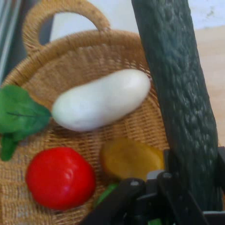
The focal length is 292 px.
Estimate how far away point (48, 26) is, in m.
0.491
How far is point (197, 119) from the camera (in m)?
0.159
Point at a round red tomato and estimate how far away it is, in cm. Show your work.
Position in the image: (60, 178)
Opposite edges: (53, 148), (68, 209)
Span in the image = √((68 - 53)² + (209 - 148)²) = 63 px
Physical span ≈ 7.1 cm
Depth = focal length · physical span / span in the image = 292 · 7.1 / 63 = 32.9 cm
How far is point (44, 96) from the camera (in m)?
0.409
